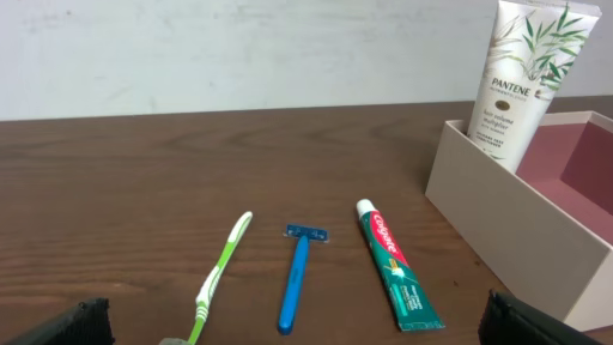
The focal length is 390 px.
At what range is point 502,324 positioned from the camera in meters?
0.083

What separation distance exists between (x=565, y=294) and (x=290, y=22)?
46.0 cm

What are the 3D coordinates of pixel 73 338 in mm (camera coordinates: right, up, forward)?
(-51, -36, 81)

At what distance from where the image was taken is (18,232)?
1.147 feet

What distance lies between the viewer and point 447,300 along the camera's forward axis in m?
0.318

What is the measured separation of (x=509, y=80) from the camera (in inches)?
12.83

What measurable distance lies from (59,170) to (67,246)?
0.144 m

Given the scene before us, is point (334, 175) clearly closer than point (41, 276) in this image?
No

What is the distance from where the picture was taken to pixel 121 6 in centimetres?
49.6

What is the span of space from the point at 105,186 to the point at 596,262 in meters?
0.446

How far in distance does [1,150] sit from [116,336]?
35.4 centimetres

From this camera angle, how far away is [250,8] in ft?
1.760

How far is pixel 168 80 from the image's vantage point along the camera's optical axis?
0.562m

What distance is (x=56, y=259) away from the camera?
1.068 feet

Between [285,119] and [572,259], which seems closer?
[572,259]

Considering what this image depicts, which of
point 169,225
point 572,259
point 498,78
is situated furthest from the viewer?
point 169,225

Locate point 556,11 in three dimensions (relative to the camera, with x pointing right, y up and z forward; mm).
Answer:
(184, 119, 294)

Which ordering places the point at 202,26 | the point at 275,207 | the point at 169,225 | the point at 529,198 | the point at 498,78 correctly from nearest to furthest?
the point at 529,198 → the point at 498,78 → the point at 169,225 → the point at 275,207 → the point at 202,26

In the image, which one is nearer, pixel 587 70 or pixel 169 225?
pixel 169 225

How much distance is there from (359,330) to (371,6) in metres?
0.464

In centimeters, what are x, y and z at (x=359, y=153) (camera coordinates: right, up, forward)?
(7.0, 2.4, 51.8)

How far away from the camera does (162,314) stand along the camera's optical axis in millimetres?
286

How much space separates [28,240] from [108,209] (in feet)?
0.242
